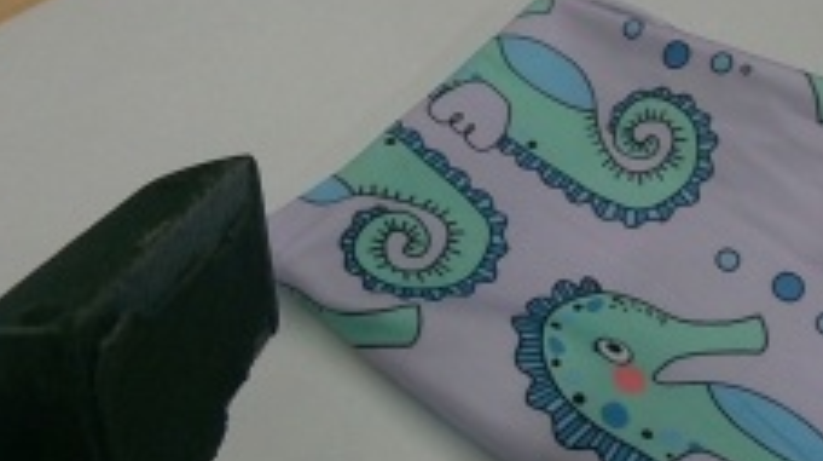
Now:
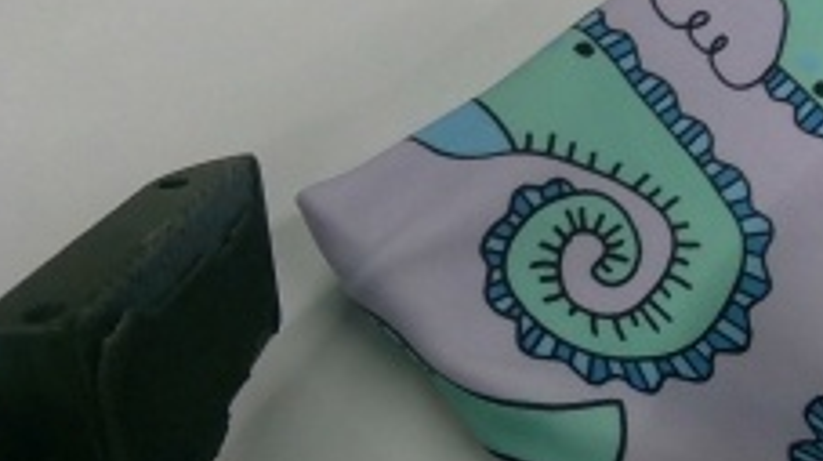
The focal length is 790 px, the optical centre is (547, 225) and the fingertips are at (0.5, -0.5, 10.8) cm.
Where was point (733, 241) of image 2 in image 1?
[483, 228]
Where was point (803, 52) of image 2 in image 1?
[520, 126]
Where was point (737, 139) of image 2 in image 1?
[484, 176]
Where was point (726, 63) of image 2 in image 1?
[475, 138]
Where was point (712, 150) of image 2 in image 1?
[469, 184]
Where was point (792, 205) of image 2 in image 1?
[517, 206]
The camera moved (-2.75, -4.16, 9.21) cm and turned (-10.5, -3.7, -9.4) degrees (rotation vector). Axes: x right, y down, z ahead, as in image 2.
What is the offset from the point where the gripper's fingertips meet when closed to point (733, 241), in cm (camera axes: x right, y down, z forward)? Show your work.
Same point in image 1: (483, 228)
Lens distortion: small
Without the rotation = (483, 228) rotated by (10.5, 3.7, 9.4) degrees = (546, 76)
Parallax in x = 546 - 733 = -187 px
Pixels from centre = 546 - 547 = -1 px
Depth = (focal length * move right - pixels from centre * move ahead) / parallax = (790 * (-2.75) - (-1) * 9.21) / (-187) = (-2172.5 - (-9.21)) / (-187) = -2163.29 / (-187) = 11.6 cm
Right of the camera = (x - centre x) * depth / focal length = (733 - 547) * 11.6 / 790 = 2.7 cm
Down from the camera = (y - centre y) * depth / focal length = (241 - 225) * 11.6 / 790 = 0.2 cm
From the fingertips = (right, down, depth) - fingertips = (2.7, 0.2, 11.6) - (0.5, -0.5, 10.8) = (2.2, 0.7, 0.8) cm
Would the fingertips close on that exact spot? maybe
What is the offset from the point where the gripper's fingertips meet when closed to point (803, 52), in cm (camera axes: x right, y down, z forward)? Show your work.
Same point in image 1: (520, 126)
Lens distortion: small
Without the rotation = (520, 126) rotated by (10.5, 3.7, 9.4) degrees = (600, -25)
Parallax in x = 600 - 803 = -203 px
Pixels from centre = 600 - 547 = 53 px
Depth = (focal length * move right - pixels from centre * move ahead) / parallax = (790 * (-2.75) - 53 * 9.21) / (-203) = (-2172.5 - 488.13) / (-203) = -2660.63 / (-203) = 13.1 cm
Right of the camera = (x - centre x) * depth / focal length = (803 - 547) * 13.1 / 790 = 4.2 cm
Down from the camera = (y - centre y) * depth / focal length = (52 - 225) * 13.1 / 790 = -2.9 cm
From the fingertips = (right, down, depth) - fingertips = (4.2, -2.9, 13.1) - (0.5, -0.5, 10.8) = (3.7, -2.4, 2.3) cm
Would the fingertips close on that exact spot? no
